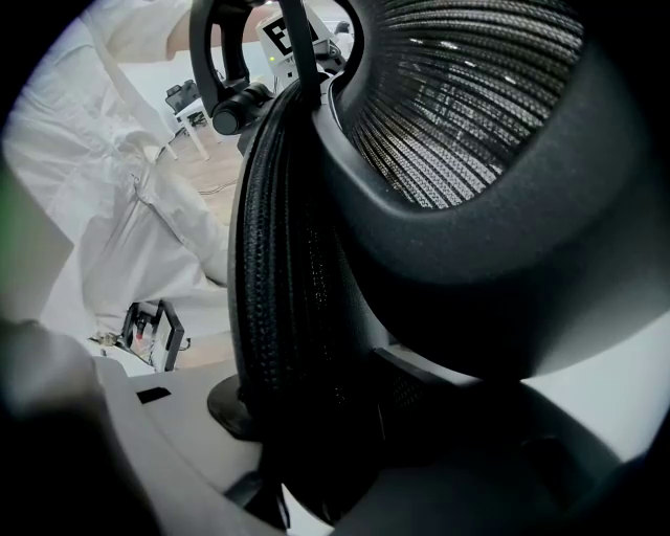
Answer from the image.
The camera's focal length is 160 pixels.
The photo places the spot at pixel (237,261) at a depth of 67 mm.
